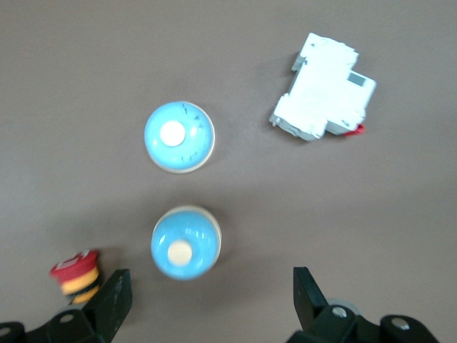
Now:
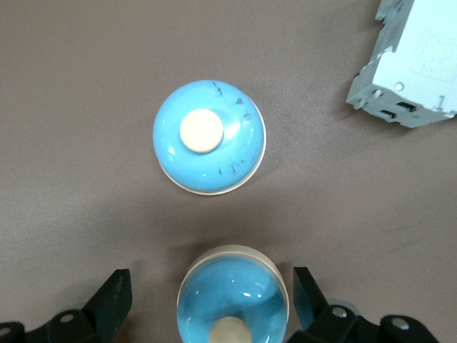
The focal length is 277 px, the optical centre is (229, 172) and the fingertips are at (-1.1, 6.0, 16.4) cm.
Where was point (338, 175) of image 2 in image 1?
[260, 166]
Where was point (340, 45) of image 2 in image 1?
[268, 84]
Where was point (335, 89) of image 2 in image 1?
[262, 112]
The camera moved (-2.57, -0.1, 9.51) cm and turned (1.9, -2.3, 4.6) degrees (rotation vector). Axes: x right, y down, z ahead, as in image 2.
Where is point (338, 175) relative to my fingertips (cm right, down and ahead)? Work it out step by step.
In image 1: (260, 166)
Lens distortion: small
Without the rotation = (260, 166) rotated by (-1.9, 2.3, -4.6) degrees = (271, 172)
Parallax in x = 271 - 338 = -67 px
Pixels from centre = 271 - 229 = 42 px
Depth = (focal length * move right - pixels from centre * move ahead) / parallax = (277 * (-2.57) - 42 * 9.51) / (-67) = (-711.89 - 399.42) / (-67) = -1111.31 / (-67) = 16.6 cm
Right of the camera = (x - centre x) * depth / focal length = (338 - 229) * 16.6 / 277 = 6.5 cm
Down from the camera = (y - centre y) * depth / focal length = (175 - 172) * 16.6 / 277 = 0.2 cm
Offset = (right, down, depth) - fingertips = (6.5, 0.2, 16.6) - (-1.1, 6.0, 16.4) = (7.6, -5.8, 0.2) cm
Between the fingers? no
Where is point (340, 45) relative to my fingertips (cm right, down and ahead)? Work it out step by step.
In image 1: (268, 84)
Lens distortion: small
Without the rotation = (268, 84) rotated by (-1.9, 2.3, -4.6) degrees = (272, 90)
Parallax in x = 272 - 340 = -68 px
Pixels from centre = 272 - 229 = 43 px
Depth = (focal length * move right - pixels from centre * move ahead) / parallax = (277 * (-2.57) - 43 * 9.51) / (-68) = (-711.89 - 408.93) / (-68) = -1120.82 / (-68) = 16.5 cm
Right of the camera = (x - centre x) * depth / focal length = (340 - 229) * 16.5 / 277 = 6.6 cm
Down from the camera = (y - centre y) * depth / focal length = (45 - 172) * 16.5 / 277 = -7.6 cm
Offset = (right, down, depth) - fingertips = (6.6, -7.6, 16.5) - (-1.1, 6.0, 16.4) = (7.7, -13.6, 0.1) cm
Between the fingers? no
